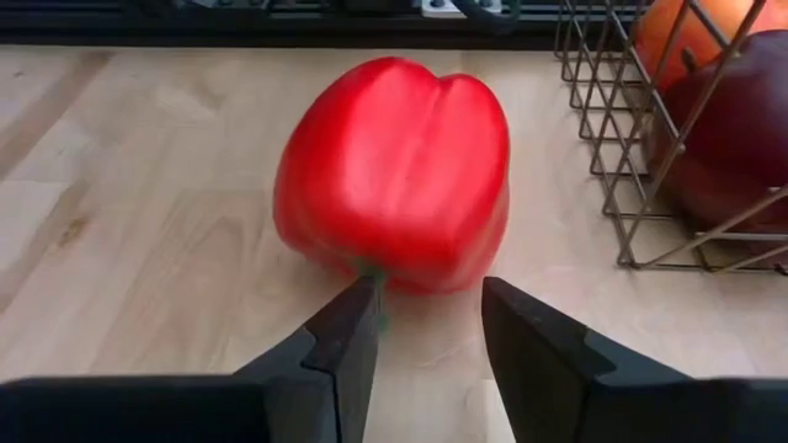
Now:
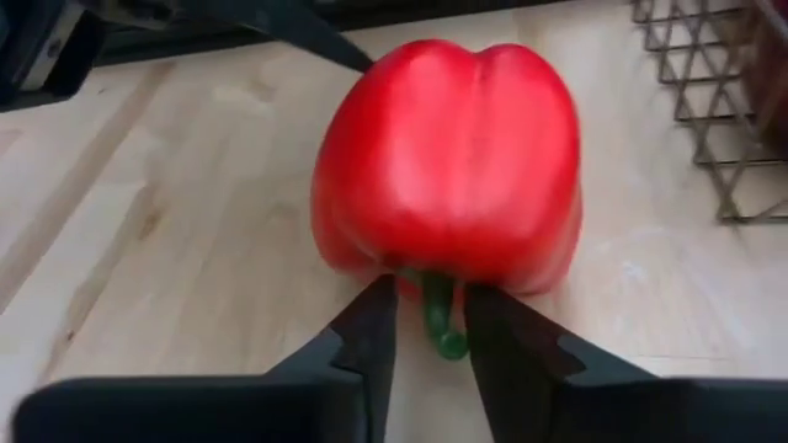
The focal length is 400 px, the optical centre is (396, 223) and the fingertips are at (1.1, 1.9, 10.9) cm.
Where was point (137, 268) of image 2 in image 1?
[58, 276]
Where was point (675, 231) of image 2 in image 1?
[583, 272]
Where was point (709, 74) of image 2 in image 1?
[618, 135]
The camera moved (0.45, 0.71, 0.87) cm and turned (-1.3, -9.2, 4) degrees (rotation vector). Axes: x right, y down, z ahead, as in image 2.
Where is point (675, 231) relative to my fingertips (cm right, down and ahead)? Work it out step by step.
Match in image 1: (583, 272)
Lens distortion: small
Without the rotation = (583, 272) rotated by (1.3, 9.2, -4) degrees = (671, 250)
Shift in y = 250 − 231 = 19 px
Pixels from centre = 250 − 223 = 27 px
Depth = (focal length × move down − pixels from centre × move ahead) ÷ shift = (400 × 0.71 − 27 × 0.87) ÷ 19 = (284 − 23.49) ÷ 19 = 260.51 ÷ 19 = 13.7 cm
Right of the camera = (x − centre x) × depth ÷ focal length = (675 − 396) × 13.7 ÷ 400 = 9.6 cm
Down from the camera = (y − centre y) × depth ÷ focal length = (231 − 223) × 13.7 ÷ 400 = 0.3 cm
Offset = (right, down, depth) − fingertips = (9.6, 0.3, 13.7) − (1.1, 1.9, 10.9) = (8.5, -1.6, 2.8) cm
Between the fingers? no
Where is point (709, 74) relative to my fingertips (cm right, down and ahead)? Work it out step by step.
Match in image 1: (618, 135)
Lens distortion: small
Without the rotation = (618, 135) rotated by (1.3, 9.2, -4) degrees = (705, 95)
Shift in y = 95 − 74 = 21 px
Pixels from centre = 95 − 223 = -128 px
Depth = (focal length × move down − pixels from centre × move ahead) ÷ shift = (400 × 0.71 − (-128) × 0.87) ÷ 21 = (284 − (-111.36)) ÷ 21 = 395.36 ÷ 21 = 18.8 cm
Right of the camera ≈ 15.0 cm
Down from the camera ≈ -7.1 cm
Offset = (right, down, depth) − fingertips = (15.0, -7.1, 18.8) − (1.1, 1.9, 10.9) = (13.9, -9.0, 7.9) cm
Between the fingers? no
